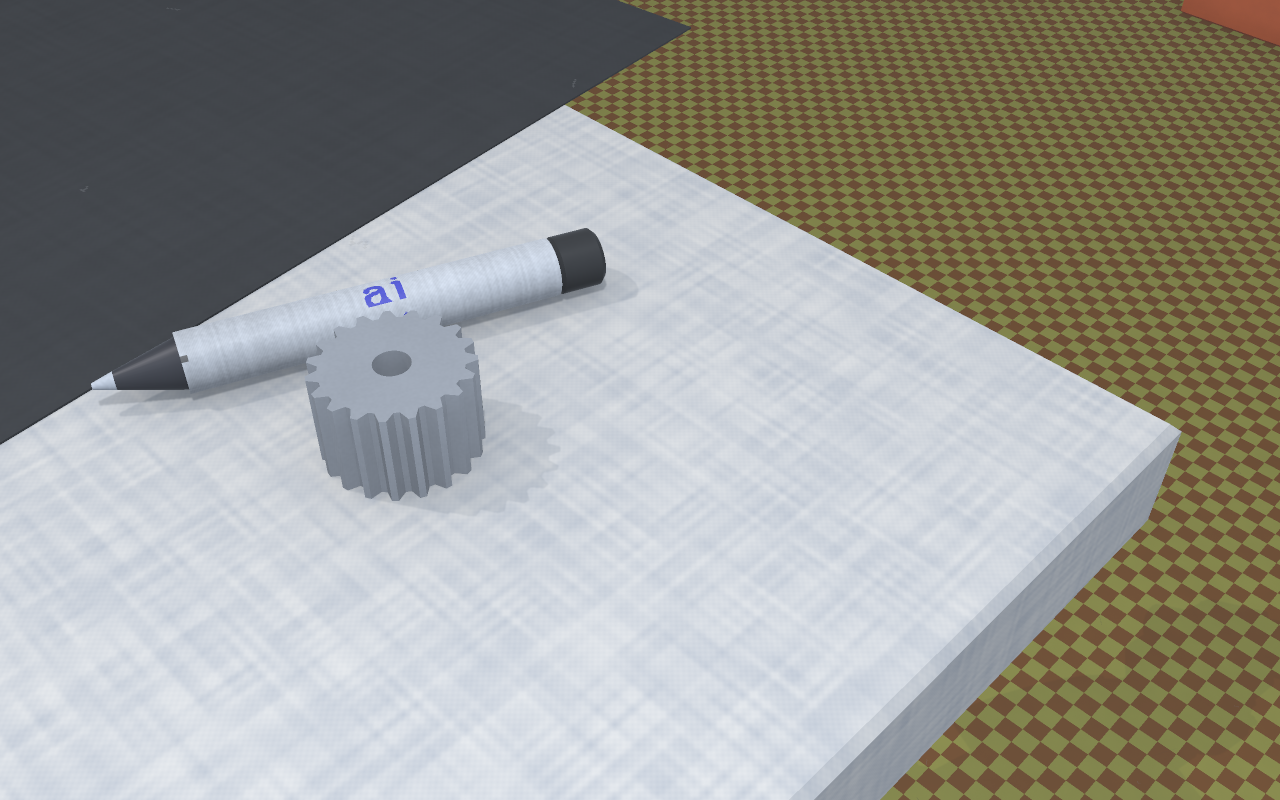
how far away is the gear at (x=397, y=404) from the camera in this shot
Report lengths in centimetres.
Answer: Its depth is about 23.1 centimeters.
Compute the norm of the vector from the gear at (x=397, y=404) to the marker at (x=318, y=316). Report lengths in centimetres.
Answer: Roughly 4.1 centimeters in a straight line.
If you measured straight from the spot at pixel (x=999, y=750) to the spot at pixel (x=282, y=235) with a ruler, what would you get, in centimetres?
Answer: Somewhere around 94.0 centimeters.
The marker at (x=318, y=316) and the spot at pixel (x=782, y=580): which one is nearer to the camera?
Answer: The spot at pixel (x=782, y=580) is nearer the lens.
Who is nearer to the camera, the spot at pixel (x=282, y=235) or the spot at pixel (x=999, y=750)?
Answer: The spot at pixel (x=282, y=235) is nearer the lens.
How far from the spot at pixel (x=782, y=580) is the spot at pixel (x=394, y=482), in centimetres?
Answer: roughly 7.1 centimeters
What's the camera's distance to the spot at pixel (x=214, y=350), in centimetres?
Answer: The camera is 25.5 centimeters from the spot at pixel (x=214, y=350).
